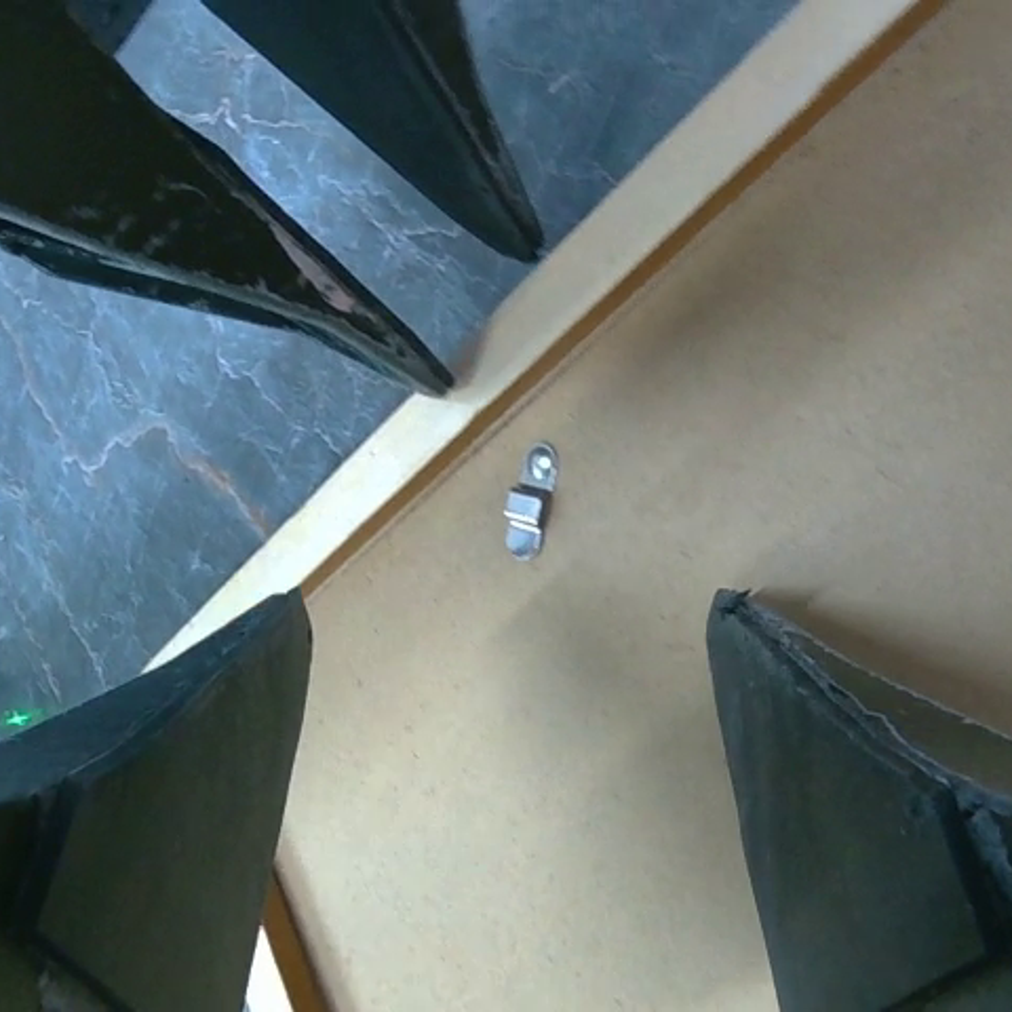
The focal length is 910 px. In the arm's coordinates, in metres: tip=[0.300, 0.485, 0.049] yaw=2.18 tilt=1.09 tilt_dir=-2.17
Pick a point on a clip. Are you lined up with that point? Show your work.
Clip: pixel (530, 502)
Spot straight below the gripper: (591, 609)
Offset right in the picture: about -0.012 m
Offset up in the picture: about 0.021 m
Picture right, in the arm's axes = (cos(yaw), sin(yaw)) = (cos(2.18), sin(2.18)) = (-0.572, 0.820)
Picture up, in the arm's axes = (-sin(yaw), cos(yaw)) = (-0.820, -0.572)
Move = offset right * picture right + offset up * picture up = -0.012 * (-0.572, 0.820) + 0.021 * (-0.820, -0.572) = (-0.010, -0.022) m
New position = tip + move = (0.300, 0.485) + (-0.010, -0.022) = (0.290, 0.463) m
Distance to move = sqrt((-0.010)^2 + (-0.022)^2) = 0.024 m
Lined up (within 0.02 m)? 0.024 >= 0.02, so no
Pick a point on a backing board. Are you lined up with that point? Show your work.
Backing board: pixel (998, 424)
Spot straight below the gripper: (591, 609)
Offset right in the picture: about 0.070 m
Offset up in the picture: about 0.028 m
Picture right, in the arm's axes = (cos(yaw), sin(yaw)) = (cos(2.18), sin(2.18)) = (-0.572, 0.820)
Picture up, in the arm's axes = (-sin(yaw), cos(yaw)) = (-0.820, -0.572)
Move = offset right * picture right + offset up * picture up = 0.070 * (-0.572, 0.820) + 0.028 * (-0.820, -0.572) = (-0.063, 0.041) m
New position = tip + move = (0.300, 0.485) + (-0.063, 0.041) = (0.237, 0.526) m
Distance to move = sqrt((-0.063)^2 + 0.041^2) = 0.075 m
Lined up (within 0.02 m)? 0.075 >= 0.02, so no
